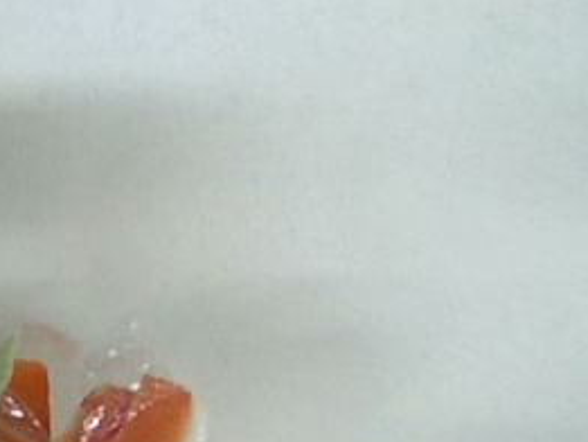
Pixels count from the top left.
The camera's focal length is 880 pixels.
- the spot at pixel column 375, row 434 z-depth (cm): 23.5
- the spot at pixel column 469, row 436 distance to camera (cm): 23.9
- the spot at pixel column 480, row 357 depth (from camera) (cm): 23.5
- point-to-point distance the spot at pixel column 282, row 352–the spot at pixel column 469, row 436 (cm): 5.7
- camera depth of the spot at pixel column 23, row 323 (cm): 21.2
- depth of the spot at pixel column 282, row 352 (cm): 22.6
